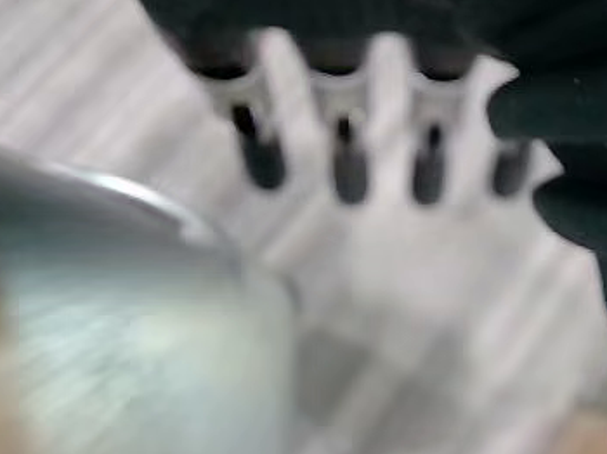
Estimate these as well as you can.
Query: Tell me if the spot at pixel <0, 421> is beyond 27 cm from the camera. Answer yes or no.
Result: No.
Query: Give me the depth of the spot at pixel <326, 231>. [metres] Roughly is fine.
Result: Roughly 0.58 m.
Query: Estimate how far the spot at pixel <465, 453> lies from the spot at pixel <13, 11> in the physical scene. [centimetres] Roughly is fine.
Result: Roughly 65 cm.
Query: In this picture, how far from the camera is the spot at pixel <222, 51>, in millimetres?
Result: Roughly 118 mm.
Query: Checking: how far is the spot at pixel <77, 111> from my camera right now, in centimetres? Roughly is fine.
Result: Roughly 57 cm.
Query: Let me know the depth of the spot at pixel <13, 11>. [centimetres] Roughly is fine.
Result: Roughly 58 cm.
